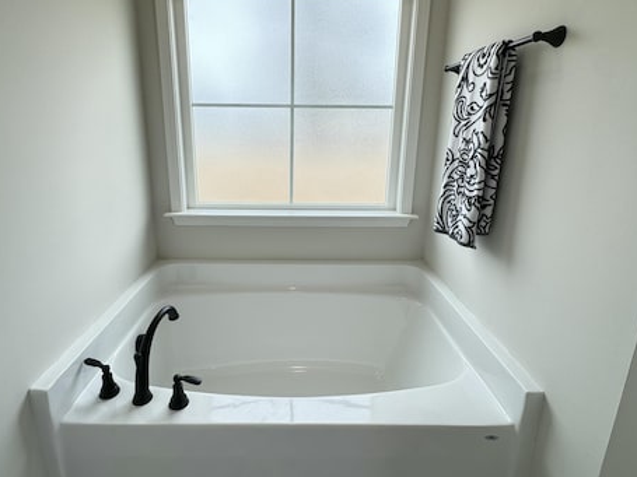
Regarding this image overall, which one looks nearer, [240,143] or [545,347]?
[545,347]

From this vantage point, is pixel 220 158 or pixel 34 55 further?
pixel 220 158

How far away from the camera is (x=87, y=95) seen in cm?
121

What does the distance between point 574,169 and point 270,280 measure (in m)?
1.41

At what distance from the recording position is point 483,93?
1.17 meters

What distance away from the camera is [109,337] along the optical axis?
136cm

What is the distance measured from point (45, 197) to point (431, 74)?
1623mm

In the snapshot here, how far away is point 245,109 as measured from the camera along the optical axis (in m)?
1.80

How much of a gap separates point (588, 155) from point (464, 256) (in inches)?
27.9

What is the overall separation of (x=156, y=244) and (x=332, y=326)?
102cm

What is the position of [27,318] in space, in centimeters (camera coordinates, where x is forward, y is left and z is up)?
(98, 79, -21)

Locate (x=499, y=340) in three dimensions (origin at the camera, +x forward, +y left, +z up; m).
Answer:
(1.32, -0.60, -0.33)

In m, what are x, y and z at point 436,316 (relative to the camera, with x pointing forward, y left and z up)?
(1.75, -0.52, -0.34)

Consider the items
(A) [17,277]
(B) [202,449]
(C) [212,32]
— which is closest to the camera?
(A) [17,277]

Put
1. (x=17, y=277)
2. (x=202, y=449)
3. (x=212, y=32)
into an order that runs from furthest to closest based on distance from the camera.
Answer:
(x=212, y=32)
(x=202, y=449)
(x=17, y=277)

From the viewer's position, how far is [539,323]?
1108 mm

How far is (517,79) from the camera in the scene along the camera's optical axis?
1136mm

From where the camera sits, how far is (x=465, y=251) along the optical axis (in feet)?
5.07

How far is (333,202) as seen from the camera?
1.98m

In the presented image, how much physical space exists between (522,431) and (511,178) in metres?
0.74

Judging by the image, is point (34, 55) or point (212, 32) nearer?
point (34, 55)

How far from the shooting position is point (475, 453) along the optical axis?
117 cm

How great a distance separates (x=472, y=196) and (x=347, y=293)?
93cm
